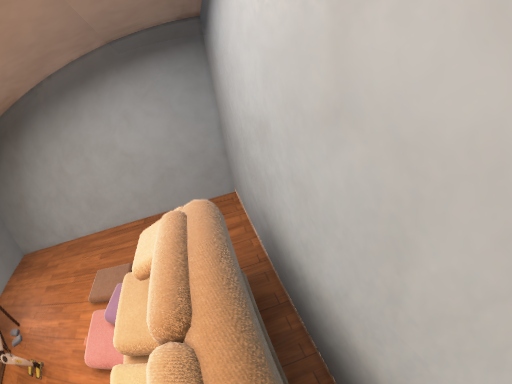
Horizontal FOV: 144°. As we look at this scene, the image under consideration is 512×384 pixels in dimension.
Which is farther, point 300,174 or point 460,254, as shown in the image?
point 300,174

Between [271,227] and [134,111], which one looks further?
[134,111]

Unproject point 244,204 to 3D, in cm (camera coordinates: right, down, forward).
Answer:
(-15.0, 16.3, 265.1)

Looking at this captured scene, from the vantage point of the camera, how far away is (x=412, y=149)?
0.818ft

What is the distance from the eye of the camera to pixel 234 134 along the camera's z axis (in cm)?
186.1

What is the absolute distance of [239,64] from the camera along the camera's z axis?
101.3 cm

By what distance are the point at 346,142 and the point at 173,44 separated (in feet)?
9.303

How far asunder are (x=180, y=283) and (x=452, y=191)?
0.820 meters

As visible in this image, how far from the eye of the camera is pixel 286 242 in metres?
1.148

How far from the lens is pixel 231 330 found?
53.1 centimetres

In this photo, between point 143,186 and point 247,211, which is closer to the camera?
point 247,211

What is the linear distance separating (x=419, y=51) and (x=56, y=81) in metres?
3.785

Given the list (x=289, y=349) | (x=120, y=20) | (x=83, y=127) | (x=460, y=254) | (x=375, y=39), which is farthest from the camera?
(x=83, y=127)

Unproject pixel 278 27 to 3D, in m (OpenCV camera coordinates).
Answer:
(0.070, -0.511, 0.488)

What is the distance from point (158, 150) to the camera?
8.800 feet

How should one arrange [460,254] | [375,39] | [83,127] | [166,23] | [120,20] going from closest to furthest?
[460,254]
[375,39]
[120,20]
[166,23]
[83,127]

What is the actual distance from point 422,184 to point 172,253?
889 millimetres

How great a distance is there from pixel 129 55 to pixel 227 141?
1901 millimetres

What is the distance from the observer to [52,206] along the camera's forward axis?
235.6cm

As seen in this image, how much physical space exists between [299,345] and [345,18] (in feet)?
5.555

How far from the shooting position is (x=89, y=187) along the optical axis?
2519mm

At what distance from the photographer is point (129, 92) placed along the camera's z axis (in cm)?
219.1

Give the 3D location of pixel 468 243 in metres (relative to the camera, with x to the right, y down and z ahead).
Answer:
(0.301, 0.073, 0.169)
